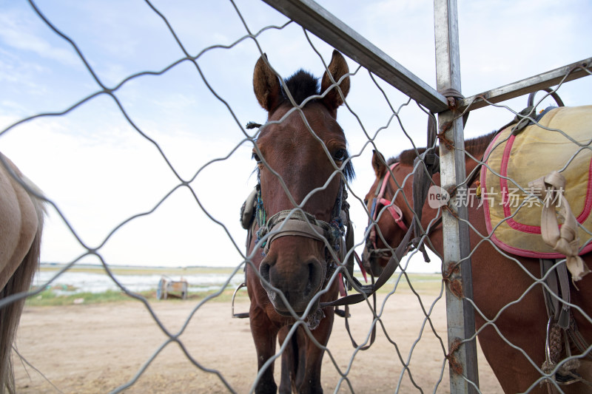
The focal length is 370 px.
What would the stirrup located at (233, 304) measure tip to tip? [meters] Answer: 0.14 metres
How far does the stirrup located at (233, 304) lie from the point of view of this shot? [meters] Answer: 1.51 metres
